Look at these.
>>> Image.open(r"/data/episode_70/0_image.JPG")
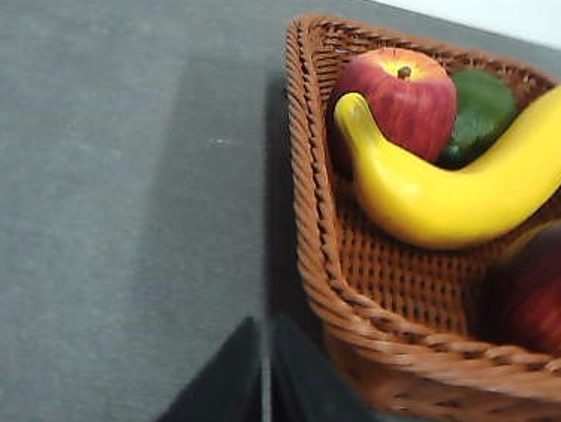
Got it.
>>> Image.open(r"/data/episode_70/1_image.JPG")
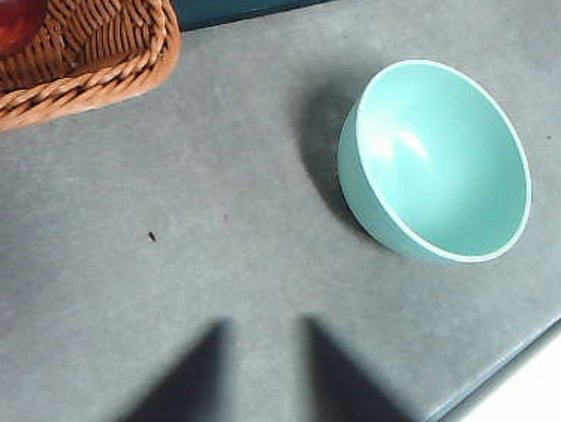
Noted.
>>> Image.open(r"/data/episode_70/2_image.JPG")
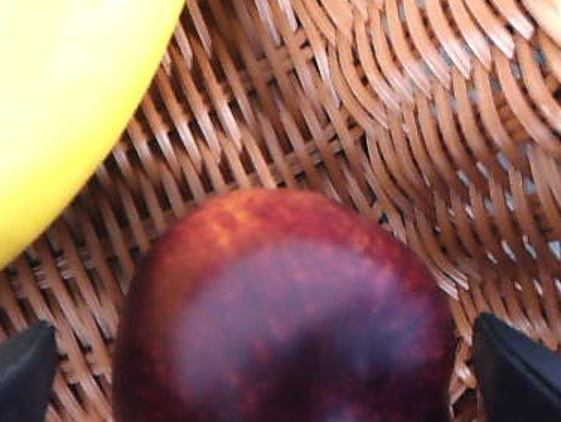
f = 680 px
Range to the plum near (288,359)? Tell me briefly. The depth is 9.9 centimetres.
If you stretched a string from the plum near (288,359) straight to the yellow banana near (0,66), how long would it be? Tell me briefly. I get 6.6 centimetres.
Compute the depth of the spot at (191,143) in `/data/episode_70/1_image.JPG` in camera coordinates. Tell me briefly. 37.0 centimetres from the camera.
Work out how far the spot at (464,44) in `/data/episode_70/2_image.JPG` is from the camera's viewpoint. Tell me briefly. 12.3 centimetres from the camera.
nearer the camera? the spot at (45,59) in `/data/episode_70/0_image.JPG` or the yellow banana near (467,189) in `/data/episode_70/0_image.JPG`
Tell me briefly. Going with the yellow banana near (467,189) in `/data/episode_70/0_image.JPG`.
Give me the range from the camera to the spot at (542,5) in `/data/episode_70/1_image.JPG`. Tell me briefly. Its depth is about 56.1 centimetres.
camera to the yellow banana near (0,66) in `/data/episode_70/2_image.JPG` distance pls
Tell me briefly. Somewhere near 11.0 centimetres.
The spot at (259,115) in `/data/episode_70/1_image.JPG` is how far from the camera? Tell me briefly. The spot at (259,115) in `/data/episode_70/1_image.JPG` sits about 39.7 centimetres away.
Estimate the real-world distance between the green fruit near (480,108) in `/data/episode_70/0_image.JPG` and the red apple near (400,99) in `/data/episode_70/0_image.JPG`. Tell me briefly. Roughly 7.9 centimetres in a straight line.
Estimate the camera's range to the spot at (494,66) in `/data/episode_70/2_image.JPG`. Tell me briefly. Looks like 11.9 centimetres.
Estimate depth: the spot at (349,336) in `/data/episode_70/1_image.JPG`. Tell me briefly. About 38.1 centimetres.
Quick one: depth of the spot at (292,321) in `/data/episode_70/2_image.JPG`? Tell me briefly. About 10.1 centimetres from the camera.
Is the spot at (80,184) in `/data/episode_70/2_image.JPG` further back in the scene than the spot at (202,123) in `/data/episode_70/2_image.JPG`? no
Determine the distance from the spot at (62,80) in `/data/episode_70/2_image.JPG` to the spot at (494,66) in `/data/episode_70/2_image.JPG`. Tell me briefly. I get 7.4 centimetres.
